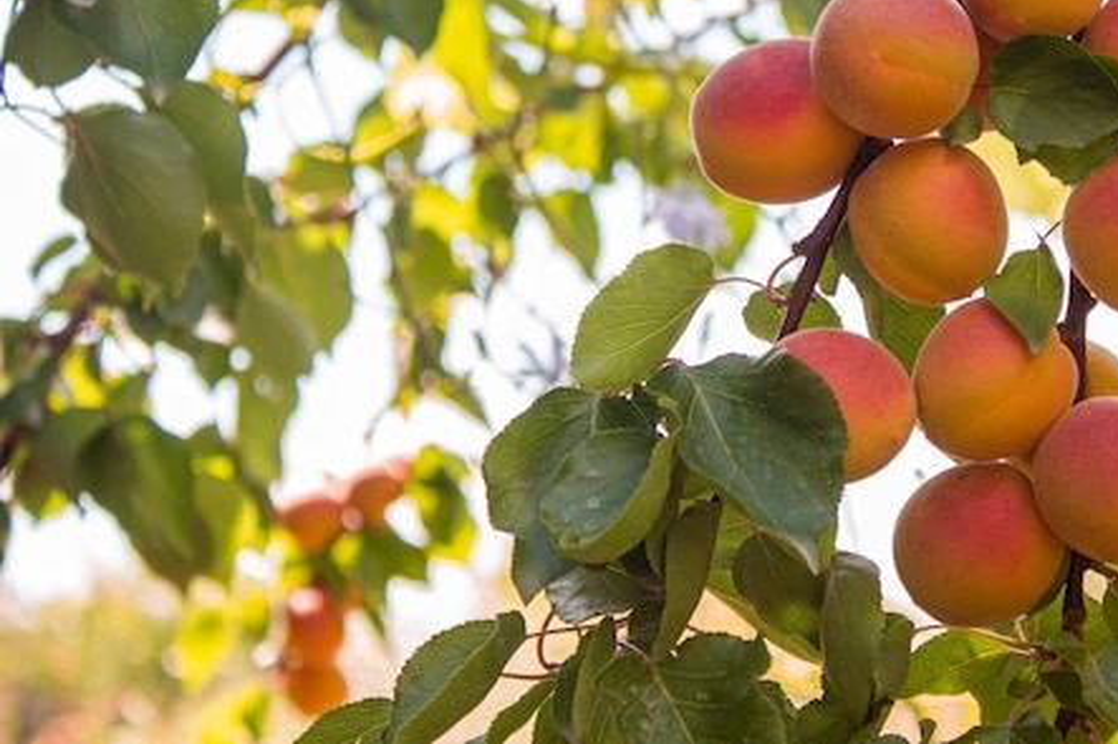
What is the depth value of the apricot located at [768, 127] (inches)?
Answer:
26.7 in.
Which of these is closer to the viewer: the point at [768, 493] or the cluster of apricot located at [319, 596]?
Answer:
The point at [768, 493].
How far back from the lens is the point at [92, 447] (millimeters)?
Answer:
1282 mm.
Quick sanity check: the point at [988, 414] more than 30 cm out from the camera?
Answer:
Yes.
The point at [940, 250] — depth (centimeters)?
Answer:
66.2 cm.
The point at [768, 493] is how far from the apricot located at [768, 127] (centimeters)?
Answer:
10.6 cm.
